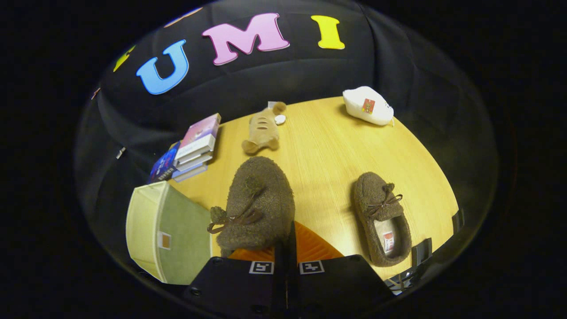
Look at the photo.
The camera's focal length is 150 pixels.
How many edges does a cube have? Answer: Twelve edges
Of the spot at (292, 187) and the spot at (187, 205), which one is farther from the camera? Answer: the spot at (292, 187)
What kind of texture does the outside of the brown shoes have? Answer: Fuzzy and fleecy
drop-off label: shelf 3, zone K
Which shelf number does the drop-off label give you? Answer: The label gives shelf 3.
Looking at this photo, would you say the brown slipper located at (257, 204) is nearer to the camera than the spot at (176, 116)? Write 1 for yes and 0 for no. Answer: 1
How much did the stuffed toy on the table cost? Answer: Can't tell from the photo.
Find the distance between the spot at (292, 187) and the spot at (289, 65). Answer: 630 millimeters
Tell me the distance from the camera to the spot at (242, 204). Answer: 126 millimeters
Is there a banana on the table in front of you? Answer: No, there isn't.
